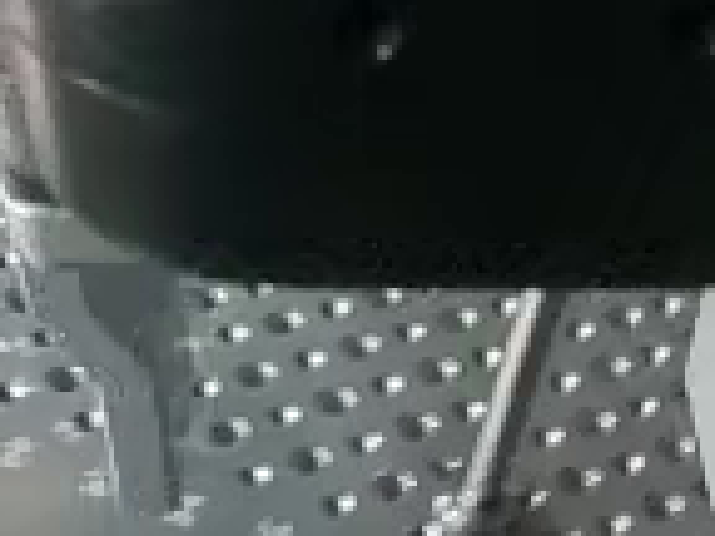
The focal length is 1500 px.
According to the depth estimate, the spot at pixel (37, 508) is thirty-two centimetres from the camera.
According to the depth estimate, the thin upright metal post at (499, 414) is thirty-one centimetres from the camera.
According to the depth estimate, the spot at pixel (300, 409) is thirty-five centimetres from the camera.
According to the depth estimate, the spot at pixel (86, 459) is thirty-three centimetres from the camera.
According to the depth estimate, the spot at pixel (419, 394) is thirty-six centimetres from the camera.
